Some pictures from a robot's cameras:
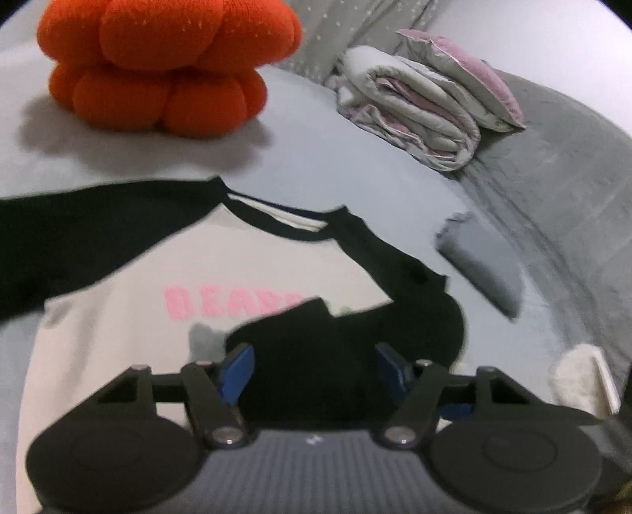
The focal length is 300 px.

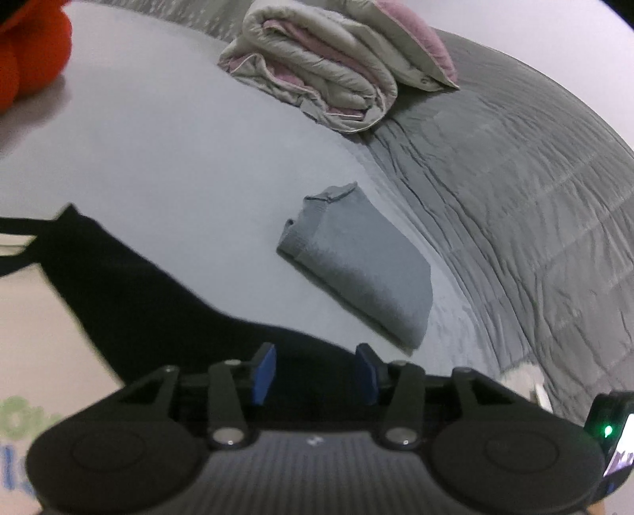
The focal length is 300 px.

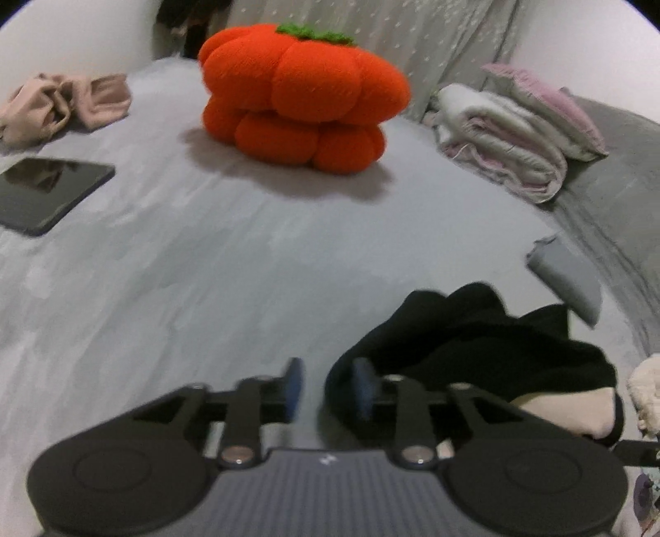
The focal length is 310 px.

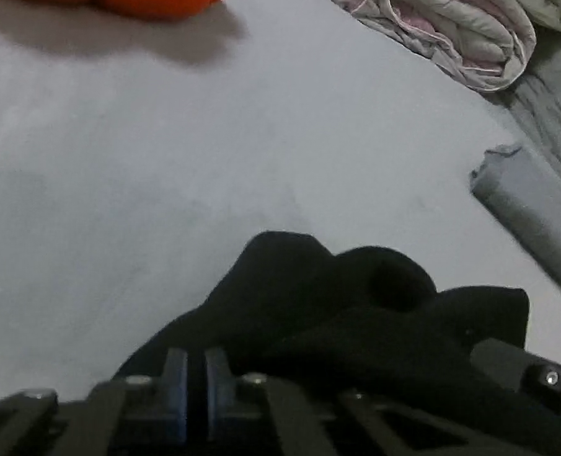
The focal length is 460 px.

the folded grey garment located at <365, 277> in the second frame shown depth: 300 millimeters
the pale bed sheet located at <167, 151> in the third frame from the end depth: 283 millimeters
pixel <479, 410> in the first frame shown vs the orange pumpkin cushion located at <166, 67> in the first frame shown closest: pixel <479, 410> in the first frame shown
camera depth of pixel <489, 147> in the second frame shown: 634 millimeters
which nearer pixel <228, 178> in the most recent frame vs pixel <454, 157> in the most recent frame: pixel <228, 178> in the most recent frame
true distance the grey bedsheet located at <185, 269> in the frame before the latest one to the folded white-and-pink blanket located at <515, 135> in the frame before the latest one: 1105 millimeters
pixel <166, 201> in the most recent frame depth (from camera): 252 millimeters
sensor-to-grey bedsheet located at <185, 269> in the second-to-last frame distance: 263 millimeters
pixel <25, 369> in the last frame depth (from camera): 148 millimeters
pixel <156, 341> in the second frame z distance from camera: 163 millimeters
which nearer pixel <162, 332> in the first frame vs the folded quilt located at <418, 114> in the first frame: pixel <162, 332> in the first frame
